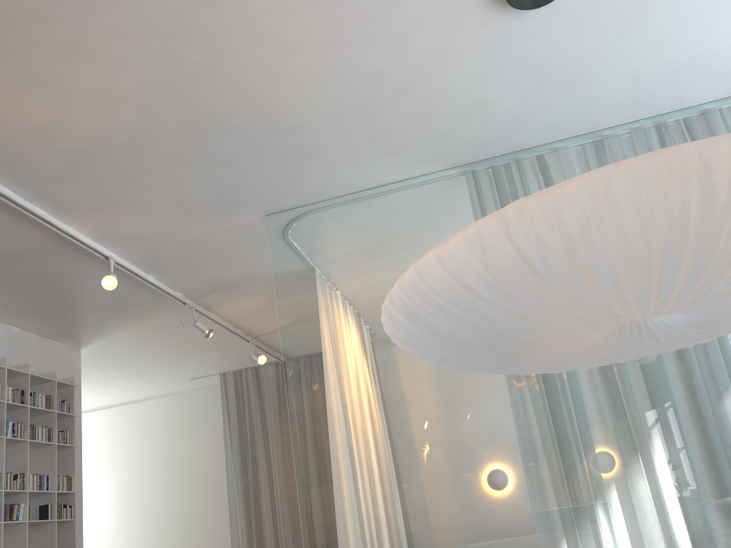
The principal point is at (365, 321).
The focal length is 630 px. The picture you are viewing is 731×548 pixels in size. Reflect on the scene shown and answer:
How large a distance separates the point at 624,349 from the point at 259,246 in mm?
2508

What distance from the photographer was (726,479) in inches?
106

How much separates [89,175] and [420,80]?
5.19 feet

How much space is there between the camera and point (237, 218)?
3.55 m

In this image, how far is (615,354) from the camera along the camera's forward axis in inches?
79.0

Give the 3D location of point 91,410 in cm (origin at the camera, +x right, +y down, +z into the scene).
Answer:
(-314, 102, 725)

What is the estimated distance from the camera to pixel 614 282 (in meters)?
1.38

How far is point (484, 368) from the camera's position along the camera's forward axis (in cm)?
203

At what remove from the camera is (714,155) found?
1.17 m

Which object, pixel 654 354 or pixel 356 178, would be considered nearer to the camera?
pixel 654 354

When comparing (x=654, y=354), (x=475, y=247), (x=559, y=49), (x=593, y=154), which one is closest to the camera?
(x=475, y=247)

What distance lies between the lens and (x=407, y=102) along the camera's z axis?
2790mm

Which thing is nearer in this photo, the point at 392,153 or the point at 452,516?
the point at 452,516

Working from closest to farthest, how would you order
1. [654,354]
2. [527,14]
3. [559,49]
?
[654,354], [527,14], [559,49]

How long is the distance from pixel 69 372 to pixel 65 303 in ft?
3.20

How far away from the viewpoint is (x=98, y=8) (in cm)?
208

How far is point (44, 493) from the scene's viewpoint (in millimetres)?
4267

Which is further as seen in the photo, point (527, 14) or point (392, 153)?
point (392, 153)

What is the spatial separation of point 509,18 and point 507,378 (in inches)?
61.2

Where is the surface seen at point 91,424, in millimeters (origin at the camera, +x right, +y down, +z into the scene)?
(-3132, 1173, 7203)

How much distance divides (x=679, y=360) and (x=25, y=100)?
2.95 m

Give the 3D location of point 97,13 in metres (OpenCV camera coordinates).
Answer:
(-0.89, -1.02, 2.09)

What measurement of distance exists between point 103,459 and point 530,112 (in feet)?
19.8
